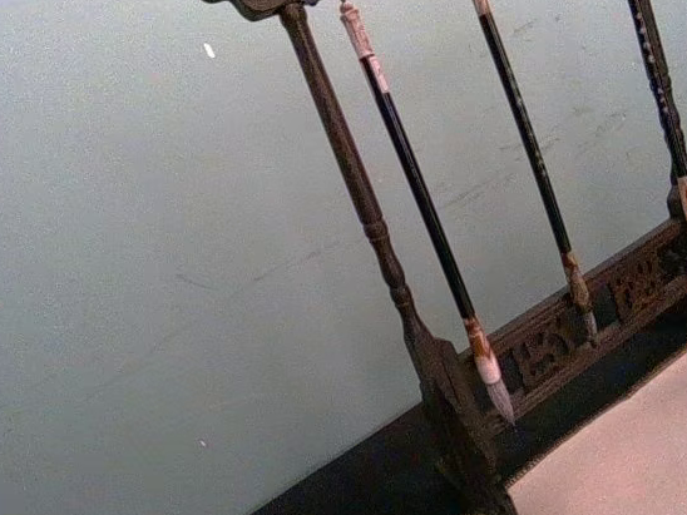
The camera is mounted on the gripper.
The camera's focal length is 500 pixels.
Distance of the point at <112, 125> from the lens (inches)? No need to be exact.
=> About 14in.
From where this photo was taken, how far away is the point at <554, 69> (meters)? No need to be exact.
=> Roughly 0.45m.
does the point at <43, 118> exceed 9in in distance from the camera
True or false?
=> True.
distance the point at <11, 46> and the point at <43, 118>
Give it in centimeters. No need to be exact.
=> About 5cm, straight-line.
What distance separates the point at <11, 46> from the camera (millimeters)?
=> Around 327mm.
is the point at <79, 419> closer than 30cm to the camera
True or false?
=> False.
